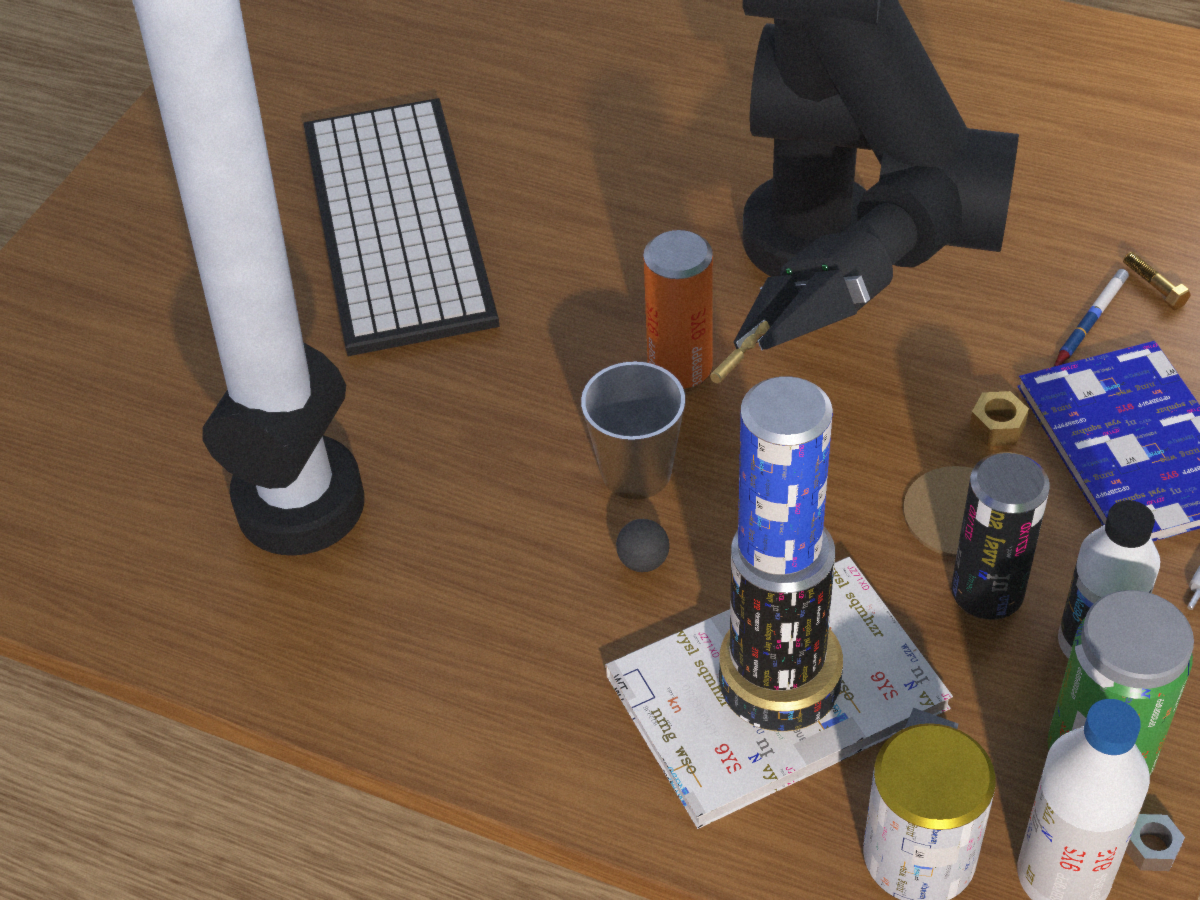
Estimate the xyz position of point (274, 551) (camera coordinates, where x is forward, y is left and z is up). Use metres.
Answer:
(1.372, 0.248, -0.077)

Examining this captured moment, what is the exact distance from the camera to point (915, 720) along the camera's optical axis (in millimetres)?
1222

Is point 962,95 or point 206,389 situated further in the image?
point 962,95

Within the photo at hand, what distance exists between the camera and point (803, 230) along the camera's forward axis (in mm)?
1518

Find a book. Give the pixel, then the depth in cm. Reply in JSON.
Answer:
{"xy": [746, 754], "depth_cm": 122.8}

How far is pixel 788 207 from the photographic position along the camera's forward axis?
1.508m

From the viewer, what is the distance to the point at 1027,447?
1.412 meters

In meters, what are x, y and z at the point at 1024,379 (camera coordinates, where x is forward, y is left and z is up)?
(1.441, -0.340, 0.056)

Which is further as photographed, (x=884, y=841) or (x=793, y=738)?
(x=793, y=738)

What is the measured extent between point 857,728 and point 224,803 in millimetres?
1082

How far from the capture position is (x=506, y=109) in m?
1.708

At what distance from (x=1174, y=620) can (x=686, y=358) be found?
45.9cm

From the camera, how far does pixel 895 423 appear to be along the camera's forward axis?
143.4 cm

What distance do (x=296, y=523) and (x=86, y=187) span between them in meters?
0.496

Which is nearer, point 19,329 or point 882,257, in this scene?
point 882,257

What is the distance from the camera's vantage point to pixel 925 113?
1.319 meters

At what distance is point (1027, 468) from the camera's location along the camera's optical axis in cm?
122.7

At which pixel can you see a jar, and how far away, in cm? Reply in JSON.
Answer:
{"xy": [1127, 666], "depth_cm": 110.9}

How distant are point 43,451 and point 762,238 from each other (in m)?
0.619
